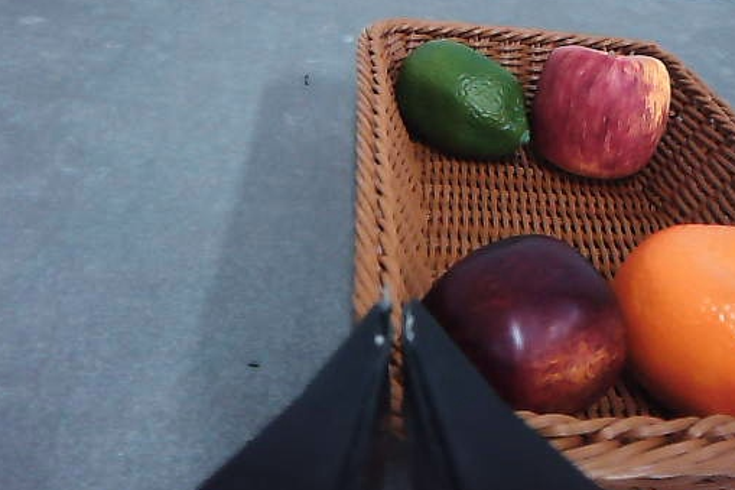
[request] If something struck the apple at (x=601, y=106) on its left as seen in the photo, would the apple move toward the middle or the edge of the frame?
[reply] the edge
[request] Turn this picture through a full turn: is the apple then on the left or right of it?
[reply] right
